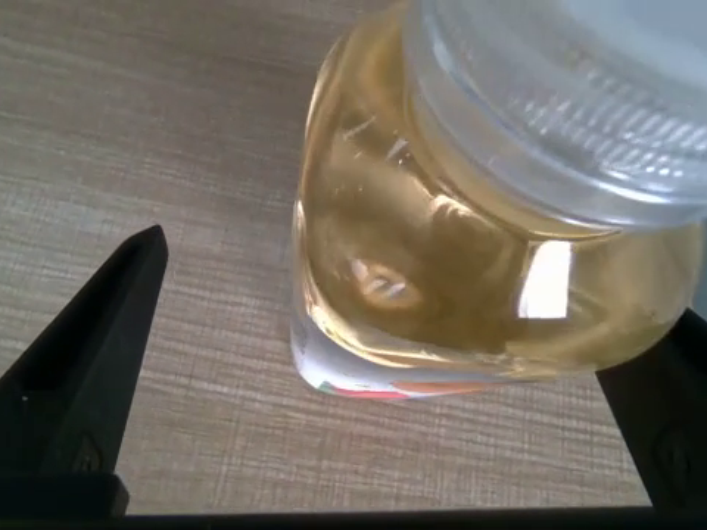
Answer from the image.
(1) how far between the surface at [299, 90] and the surface at [202, 501]
Solution: Around 190 mm
(2) Tell me the distance from the viewpoint to the surface at [37, 153].
Solution: Around 211 mm
(3) What's the camera depth reading for the surface at [231, 296]?
Solution: Around 205 mm
